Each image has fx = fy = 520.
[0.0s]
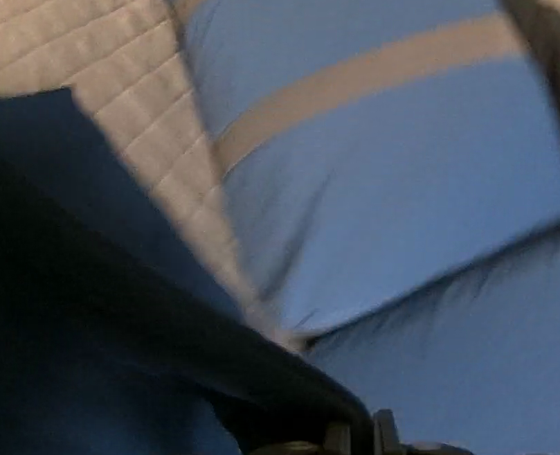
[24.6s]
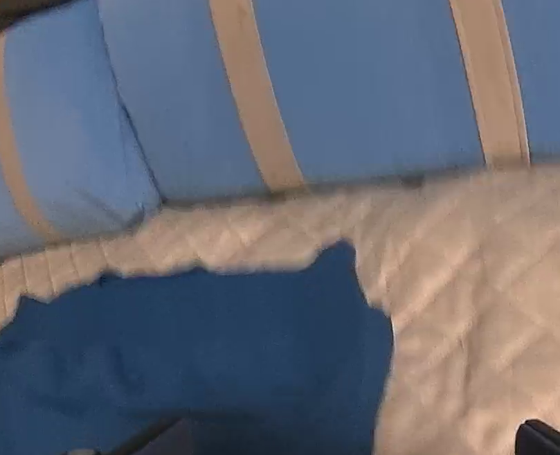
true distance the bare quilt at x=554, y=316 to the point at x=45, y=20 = 66 cm.
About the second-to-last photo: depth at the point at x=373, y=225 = 43 cm.
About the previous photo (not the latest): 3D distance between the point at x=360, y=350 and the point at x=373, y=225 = 11 cm.
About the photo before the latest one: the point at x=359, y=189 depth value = 43 cm.
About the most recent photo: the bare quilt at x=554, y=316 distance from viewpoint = 31 cm.
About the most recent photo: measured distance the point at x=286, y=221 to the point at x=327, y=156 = 8 cm.
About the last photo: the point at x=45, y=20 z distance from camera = 59 cm.
